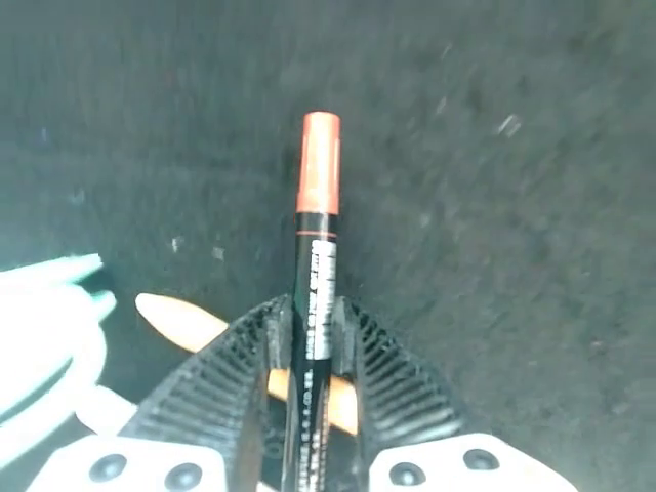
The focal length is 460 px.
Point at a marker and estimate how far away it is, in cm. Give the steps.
Position in the image: (318, 202)
Endpoints: (292, 301), (333, 303)
Apparent span = sqrt((333 - 292)^2 + (303 - 301)^2) = 41 px
Physical span ≈ 1.2 cm
Distance from the camera = focal length * physical span / apparent span = 460 * 1.2 / 41 = 13.5 cm
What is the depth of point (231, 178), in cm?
17.0
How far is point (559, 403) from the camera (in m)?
0.144
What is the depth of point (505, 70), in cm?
14.5
